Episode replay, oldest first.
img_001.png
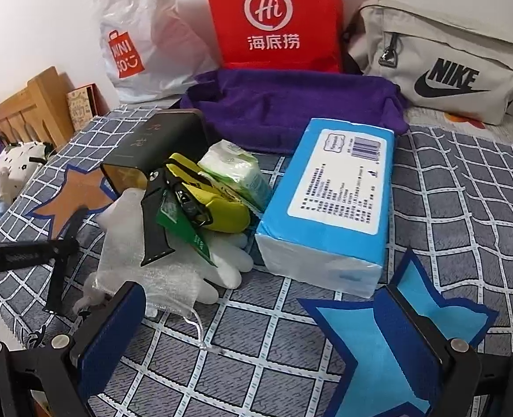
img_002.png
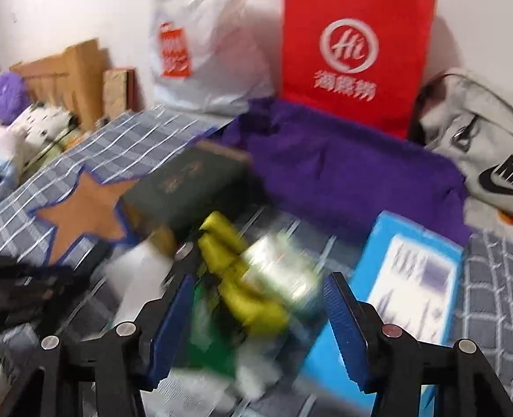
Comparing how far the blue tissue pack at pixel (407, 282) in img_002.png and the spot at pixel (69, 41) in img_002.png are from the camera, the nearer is the blue tissue pack at pixel (407, 282) in img_002.png.
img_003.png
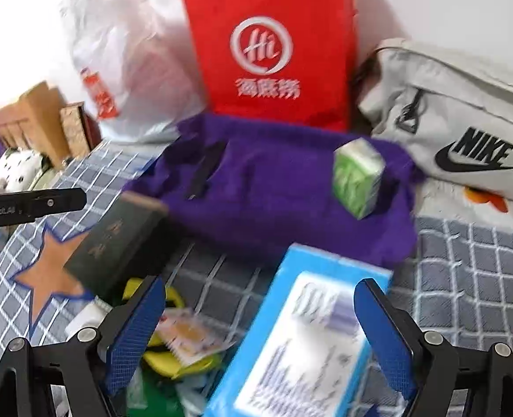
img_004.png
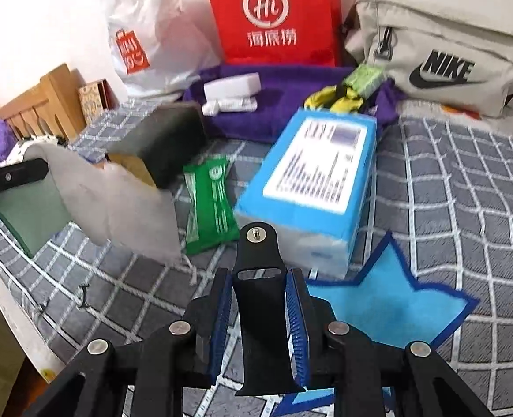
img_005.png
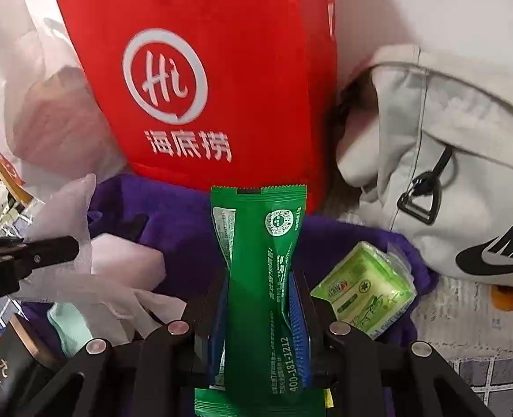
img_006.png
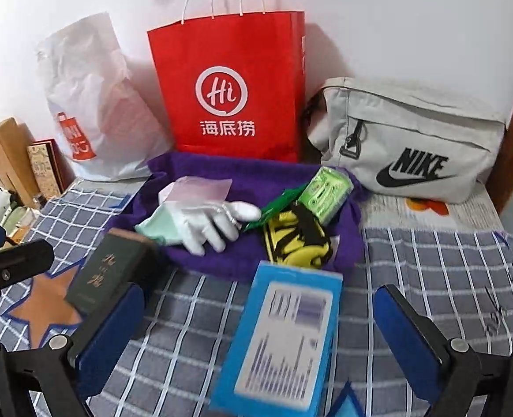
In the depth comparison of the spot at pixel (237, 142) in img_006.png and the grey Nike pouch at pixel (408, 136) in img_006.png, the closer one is the grey Nike pouch at pixel (408, 136) in img_006.png.
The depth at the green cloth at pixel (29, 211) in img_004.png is seventeen centimetres.
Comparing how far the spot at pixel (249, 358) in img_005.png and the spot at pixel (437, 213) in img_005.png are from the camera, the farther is the spot at pixel (437, 213) in img_005.png.
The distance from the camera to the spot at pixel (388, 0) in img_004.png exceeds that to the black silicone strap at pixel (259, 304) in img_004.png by nineteen centimetres.
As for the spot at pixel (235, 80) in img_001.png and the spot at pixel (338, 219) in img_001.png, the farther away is the spot at pixel (235, 80) in img_001.png.
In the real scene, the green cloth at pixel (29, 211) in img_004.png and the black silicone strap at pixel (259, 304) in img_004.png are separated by twenty centimetres, point to point.
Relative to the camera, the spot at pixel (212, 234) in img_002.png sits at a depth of twenty-one centimetres.
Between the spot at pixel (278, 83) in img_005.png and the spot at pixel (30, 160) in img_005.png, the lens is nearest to the spot at pixel (278, 83) in img_005.png.
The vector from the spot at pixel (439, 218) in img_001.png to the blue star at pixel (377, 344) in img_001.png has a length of fifteen centimetres.
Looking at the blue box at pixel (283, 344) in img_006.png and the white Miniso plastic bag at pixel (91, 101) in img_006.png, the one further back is the white Miniso plastic bag.
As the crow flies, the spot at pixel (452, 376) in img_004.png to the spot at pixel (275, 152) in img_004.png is twenty-two centimetres.
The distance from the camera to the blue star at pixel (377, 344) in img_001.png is sixteen centimetres.
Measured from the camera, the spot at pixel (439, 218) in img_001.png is twenty-three centimetres away.
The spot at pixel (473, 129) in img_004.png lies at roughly thirty-one centimetres from the camera.
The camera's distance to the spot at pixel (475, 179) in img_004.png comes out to twenty-four centimetres.
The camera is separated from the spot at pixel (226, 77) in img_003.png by thirty-eight centimetres.
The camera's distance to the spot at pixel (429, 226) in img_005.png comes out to eighteen centimetres.
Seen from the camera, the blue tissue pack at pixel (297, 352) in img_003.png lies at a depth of sixteen centimetres.
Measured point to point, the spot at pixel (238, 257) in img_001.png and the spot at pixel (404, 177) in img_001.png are twenty centimetres apart.
